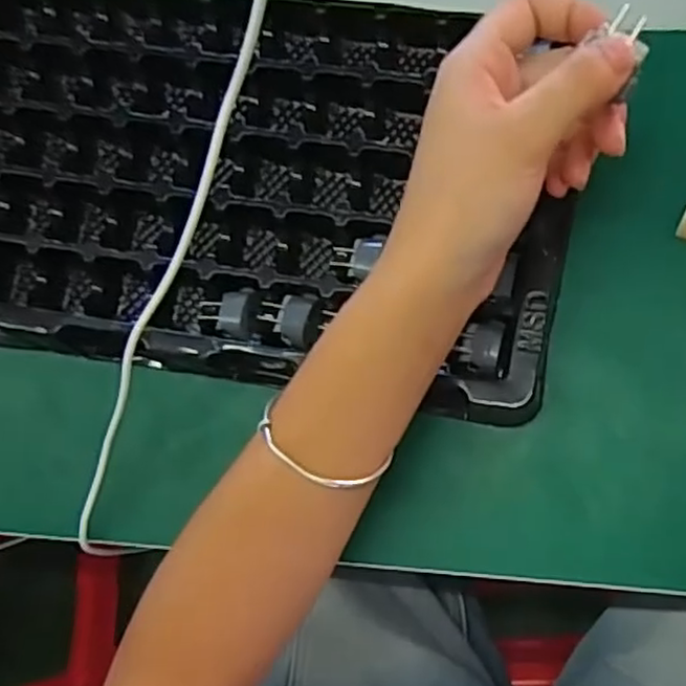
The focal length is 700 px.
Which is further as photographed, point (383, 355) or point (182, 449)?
point (182, 449)

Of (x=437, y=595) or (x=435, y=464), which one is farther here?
(x=437, y=595)

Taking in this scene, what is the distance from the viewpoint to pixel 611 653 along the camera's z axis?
481 millimetres

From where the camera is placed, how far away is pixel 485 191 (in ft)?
0.88

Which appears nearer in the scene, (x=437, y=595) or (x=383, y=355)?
(x=383, y=355)

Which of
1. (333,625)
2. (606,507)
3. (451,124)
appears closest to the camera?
(451,124)

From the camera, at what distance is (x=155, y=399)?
0.40 metres

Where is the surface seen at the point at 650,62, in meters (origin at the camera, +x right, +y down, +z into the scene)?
(0.159, -0.141, 0.355)

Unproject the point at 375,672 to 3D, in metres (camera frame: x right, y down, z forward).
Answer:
(0.025, 0.241, 0.489)

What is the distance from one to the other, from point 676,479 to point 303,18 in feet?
1.04

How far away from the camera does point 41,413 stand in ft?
1.39

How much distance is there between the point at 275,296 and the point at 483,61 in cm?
15.8

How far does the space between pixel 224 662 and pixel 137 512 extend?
0.12 meters

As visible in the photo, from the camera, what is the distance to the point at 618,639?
484 millimetres

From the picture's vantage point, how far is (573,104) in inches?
10.24

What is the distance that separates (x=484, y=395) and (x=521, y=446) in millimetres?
44

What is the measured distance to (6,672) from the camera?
114.3 centimetres

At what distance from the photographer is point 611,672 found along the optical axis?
1.546ft

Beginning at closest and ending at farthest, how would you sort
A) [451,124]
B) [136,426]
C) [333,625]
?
[451,124], [136,426], [333,625]

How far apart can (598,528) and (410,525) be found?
0.10 metres

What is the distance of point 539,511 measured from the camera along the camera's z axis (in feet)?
1.12

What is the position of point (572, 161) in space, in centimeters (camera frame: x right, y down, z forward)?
(10.3, -7.9, 30.8)

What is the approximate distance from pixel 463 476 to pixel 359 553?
66 millimetres
